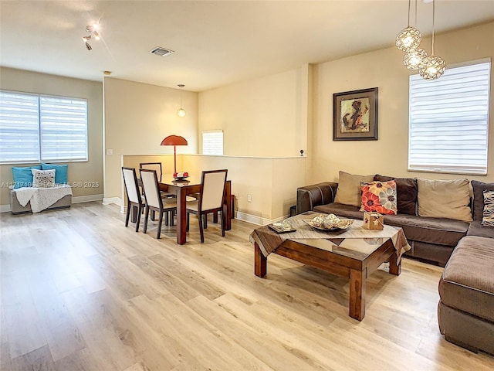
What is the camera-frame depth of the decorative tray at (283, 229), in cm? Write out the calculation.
Edges: (267, 226), (296, 231)
Actual size across the line of sight ≈ 26.6 cm
Apparent size = √((296 - 267)² + (231 - 226)²) = 29 px
Focal length ≈ 290 px
Depth = focal length × actual size / apparent size = 290 × 26.6 / 29 = 266.0 cm
